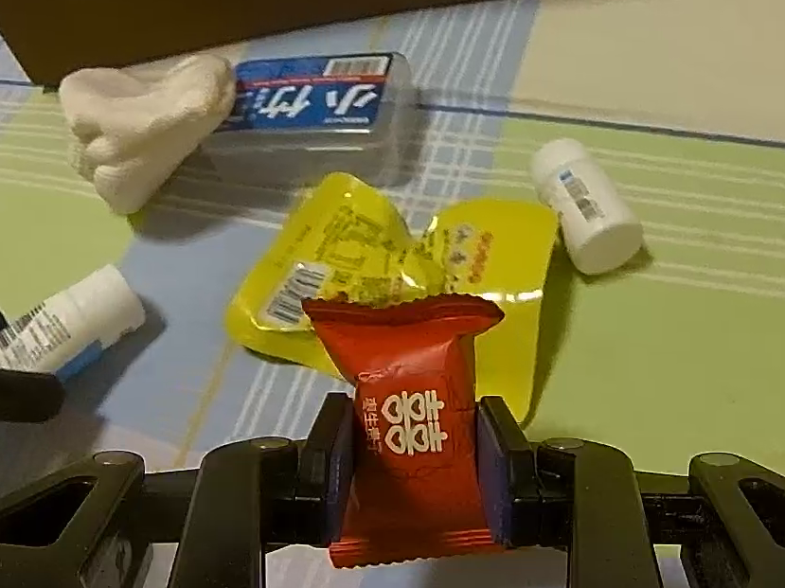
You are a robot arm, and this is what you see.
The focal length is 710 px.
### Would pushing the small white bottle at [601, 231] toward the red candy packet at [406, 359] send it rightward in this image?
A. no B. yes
A

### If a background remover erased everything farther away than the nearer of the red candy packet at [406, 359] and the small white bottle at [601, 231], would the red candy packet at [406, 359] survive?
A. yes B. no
A

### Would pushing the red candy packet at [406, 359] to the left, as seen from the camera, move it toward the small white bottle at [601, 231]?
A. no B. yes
A

